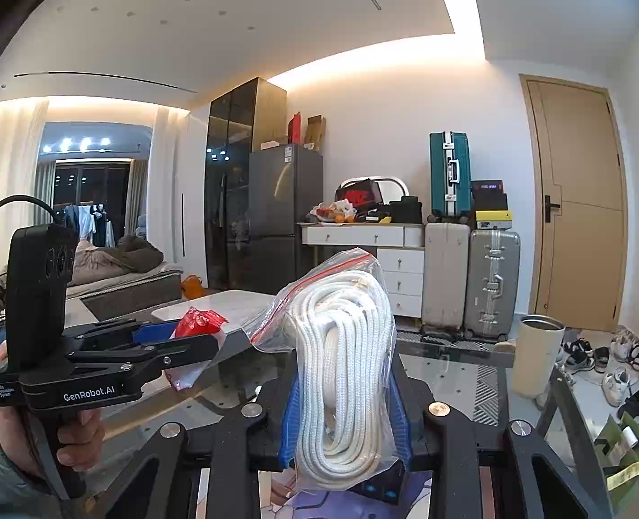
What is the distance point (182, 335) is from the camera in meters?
0.173

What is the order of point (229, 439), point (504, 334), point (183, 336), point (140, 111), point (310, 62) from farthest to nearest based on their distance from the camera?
point (140, 111), point (310, 62), point (504, 334), point (183, 336), point (229, 439)

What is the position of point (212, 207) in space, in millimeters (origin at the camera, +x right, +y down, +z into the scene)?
(-1207, -597, 2921)

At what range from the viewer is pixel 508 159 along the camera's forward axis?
5.648 ft

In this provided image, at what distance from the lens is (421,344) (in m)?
0.596

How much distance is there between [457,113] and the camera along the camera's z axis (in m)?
1.886

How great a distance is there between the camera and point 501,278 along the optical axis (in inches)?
56.89

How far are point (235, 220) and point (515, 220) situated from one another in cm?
256.6

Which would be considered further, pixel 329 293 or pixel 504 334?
pixel 504 334

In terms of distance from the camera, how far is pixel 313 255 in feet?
7.818

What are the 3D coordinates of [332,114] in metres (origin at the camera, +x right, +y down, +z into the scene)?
(0.101, -1.456, 2.512)

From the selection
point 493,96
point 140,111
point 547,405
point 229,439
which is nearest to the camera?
point 229,439

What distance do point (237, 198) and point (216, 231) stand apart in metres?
0.474

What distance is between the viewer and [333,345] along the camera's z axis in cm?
10.3

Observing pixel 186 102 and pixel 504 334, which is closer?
pixel 504 334

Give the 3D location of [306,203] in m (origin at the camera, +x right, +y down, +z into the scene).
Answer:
(-0.116, -0.484, 2.361)

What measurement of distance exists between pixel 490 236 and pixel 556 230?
78.4cm

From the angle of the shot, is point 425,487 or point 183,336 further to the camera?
point 425,487

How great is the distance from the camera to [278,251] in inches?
91.89

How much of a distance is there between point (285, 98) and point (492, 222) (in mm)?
2521

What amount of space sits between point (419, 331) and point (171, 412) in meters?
1.705

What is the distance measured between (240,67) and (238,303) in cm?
258.0

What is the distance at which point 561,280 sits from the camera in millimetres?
1562
